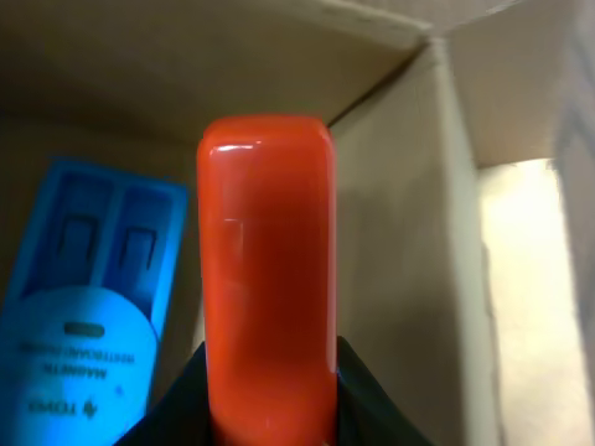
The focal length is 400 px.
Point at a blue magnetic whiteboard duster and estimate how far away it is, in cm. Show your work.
Pixel: (66, 378)
Edges: (5, 299), (160, 337)
Span in pixels = √((160 − 5)² + (337 − 299)²) = 160 px
Actual span ≈ 5.1 cm
Depth = focal length × actual span / span in pixels = 400 × 5.1 / 160 = 12.7 cm
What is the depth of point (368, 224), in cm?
13.7
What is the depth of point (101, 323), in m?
0.134
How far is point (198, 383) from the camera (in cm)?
7.1
